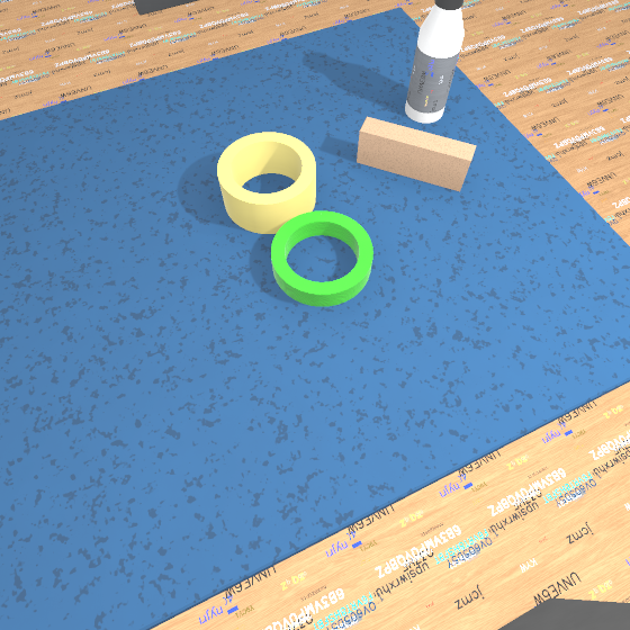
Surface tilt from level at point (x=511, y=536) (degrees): 0
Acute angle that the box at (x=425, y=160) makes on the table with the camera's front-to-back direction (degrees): 68
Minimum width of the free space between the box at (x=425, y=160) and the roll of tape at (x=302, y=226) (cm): 10.0
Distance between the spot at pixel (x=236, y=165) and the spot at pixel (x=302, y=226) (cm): 10.5
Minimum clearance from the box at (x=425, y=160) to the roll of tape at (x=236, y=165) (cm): 6.3
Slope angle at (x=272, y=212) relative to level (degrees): 90
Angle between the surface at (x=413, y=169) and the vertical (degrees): 0
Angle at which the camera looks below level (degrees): 61
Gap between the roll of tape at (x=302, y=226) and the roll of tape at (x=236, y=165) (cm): 0.5
